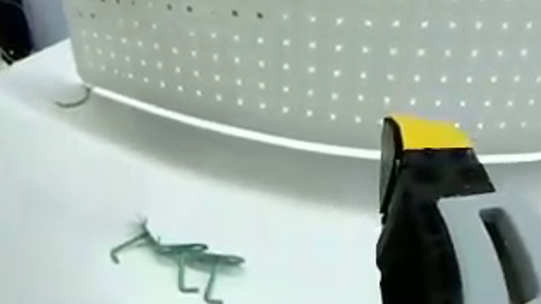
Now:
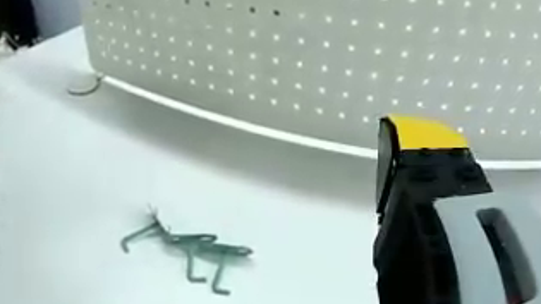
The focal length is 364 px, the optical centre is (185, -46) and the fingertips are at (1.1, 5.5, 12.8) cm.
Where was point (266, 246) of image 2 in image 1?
[258, 254]
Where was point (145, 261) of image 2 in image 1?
[135, 272]
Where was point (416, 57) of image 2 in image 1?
[406, 53]
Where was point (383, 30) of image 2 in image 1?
[370, 27]
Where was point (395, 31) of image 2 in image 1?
[383, 28]
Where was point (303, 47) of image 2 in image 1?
[288, 49]
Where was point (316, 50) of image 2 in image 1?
[302, 52]
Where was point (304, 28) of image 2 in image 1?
[289, 29]
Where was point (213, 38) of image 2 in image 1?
[198, 44]
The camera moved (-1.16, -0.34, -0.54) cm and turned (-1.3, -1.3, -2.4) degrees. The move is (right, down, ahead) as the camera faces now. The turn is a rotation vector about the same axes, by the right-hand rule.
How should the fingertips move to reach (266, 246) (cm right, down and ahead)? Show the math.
In image 1: (258, 254)
Lens distortion: too large to triangulate
Depth by eye ≈ 22.0 cm
Right of the camera ≈ 6.6 cm
Down from the camera ≈ 23.8 cm
From the fingertips = (right, down, depth) - fingertips = (6.6, 23.8, 22.0) - (1.1, 5.5, 12.8) = (5.5, 18.3, 9.2) cm
Between the fingers? no
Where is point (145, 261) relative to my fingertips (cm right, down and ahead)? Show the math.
In image 1: (135, 272)
Lens distortion: too large to triangulate
Depth by eye ≈ 21.2 cm
Right of the camera ≈ -3.2 cm
Down from the camera ≈ 24.7 cm
From the fingertips = (right, down, depth) - fingertips = (-3.2, 24.7, 21.2) - (1.1, 5.5, 12.8) = (-4.3, 19.2, 8.4) cm
Between the fingers? no
